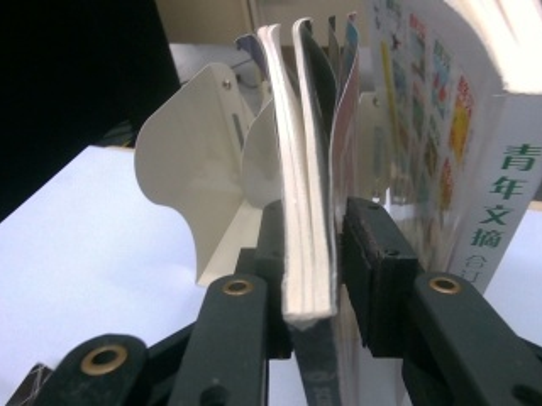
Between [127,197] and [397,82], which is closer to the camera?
[397,82]

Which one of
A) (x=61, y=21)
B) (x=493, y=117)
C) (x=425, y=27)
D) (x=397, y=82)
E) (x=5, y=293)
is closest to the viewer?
(x=493, y=117)

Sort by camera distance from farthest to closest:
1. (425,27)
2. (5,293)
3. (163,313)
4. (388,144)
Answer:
1. (5,293)
2. (163,313)
3. (388,144)
4. (425,27)

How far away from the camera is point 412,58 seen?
0.19 metres

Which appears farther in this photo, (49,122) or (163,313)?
(49,122)

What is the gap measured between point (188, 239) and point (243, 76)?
181.9 cm

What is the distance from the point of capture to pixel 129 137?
5.389ft

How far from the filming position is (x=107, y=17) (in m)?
1.32

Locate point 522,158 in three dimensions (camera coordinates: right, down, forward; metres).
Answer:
(0.068, -0.012, 0.096)

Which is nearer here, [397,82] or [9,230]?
[397,82]

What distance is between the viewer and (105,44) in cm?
136.8

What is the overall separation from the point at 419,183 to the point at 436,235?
0.175ft

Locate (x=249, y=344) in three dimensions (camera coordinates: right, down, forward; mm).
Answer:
(-3, 21, 54)

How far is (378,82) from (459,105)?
0.489 feet

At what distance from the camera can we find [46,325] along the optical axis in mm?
378

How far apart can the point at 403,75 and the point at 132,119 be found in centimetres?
156.6

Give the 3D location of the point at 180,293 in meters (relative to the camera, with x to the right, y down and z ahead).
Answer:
(-0.091, 0.092, 0.377)

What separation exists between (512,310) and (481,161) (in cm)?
27.3

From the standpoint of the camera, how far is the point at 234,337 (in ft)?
0.18

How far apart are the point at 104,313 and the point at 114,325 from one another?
0.067ft

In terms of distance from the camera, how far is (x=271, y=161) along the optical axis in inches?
13.00

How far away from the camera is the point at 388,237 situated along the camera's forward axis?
7.9 cm

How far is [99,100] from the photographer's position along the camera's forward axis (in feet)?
4.99
